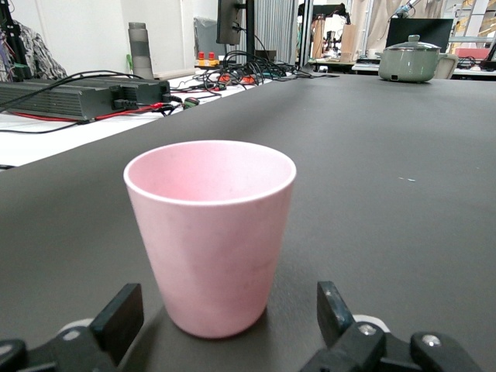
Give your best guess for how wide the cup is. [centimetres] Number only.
6.5
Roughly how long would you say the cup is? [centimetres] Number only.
10.2
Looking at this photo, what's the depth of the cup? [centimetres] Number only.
11.2
